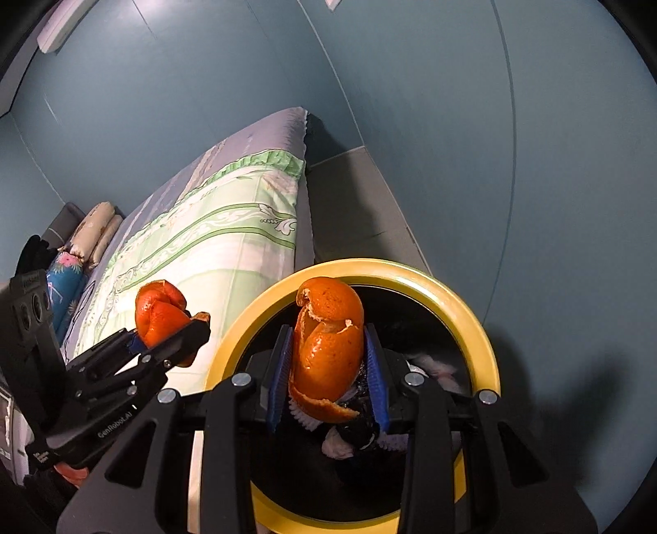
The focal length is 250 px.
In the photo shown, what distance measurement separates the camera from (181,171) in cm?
148.3

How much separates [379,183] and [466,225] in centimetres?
96.1

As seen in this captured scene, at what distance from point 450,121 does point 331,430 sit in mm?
469

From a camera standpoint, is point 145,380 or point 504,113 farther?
point 504,113

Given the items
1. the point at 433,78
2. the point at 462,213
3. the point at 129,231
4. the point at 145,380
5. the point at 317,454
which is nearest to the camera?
the point at 145,380

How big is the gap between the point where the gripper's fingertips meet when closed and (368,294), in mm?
134

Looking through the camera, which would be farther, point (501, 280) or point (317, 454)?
point (317, 454)

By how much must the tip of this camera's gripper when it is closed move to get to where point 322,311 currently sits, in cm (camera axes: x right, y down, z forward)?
(-0.3, -1.8, -2.3)

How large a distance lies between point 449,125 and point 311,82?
4.453ft

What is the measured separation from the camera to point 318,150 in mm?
1581

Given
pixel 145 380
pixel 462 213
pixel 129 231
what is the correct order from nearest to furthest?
pixel 145 380, pixel 462 213, pixel 129 231

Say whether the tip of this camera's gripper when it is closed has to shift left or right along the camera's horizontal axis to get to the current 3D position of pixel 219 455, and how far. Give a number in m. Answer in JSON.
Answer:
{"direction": "left", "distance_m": 0.027}

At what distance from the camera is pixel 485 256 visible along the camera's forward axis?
0.313 meters

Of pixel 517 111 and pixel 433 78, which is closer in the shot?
pixel 517 111

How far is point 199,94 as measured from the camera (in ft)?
3.831

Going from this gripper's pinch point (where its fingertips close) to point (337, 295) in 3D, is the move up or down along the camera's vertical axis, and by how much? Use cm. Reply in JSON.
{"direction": "up", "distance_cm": 2.4}

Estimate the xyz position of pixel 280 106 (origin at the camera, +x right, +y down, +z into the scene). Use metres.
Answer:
(-0.297, -1.002, 1.324)

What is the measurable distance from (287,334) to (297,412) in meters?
0.258

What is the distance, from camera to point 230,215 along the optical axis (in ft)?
1.604

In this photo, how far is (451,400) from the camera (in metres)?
0.071

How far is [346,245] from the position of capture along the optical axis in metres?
1.061

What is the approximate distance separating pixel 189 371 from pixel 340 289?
0.276 metres

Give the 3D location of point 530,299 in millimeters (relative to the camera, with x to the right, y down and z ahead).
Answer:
(218, 35, 205)

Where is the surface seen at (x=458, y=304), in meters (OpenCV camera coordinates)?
(0.105, 0.030, 0.183)

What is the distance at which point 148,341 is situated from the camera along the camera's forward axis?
131 mm

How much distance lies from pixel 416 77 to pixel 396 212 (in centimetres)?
80.2

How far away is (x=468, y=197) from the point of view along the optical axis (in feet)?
0.999
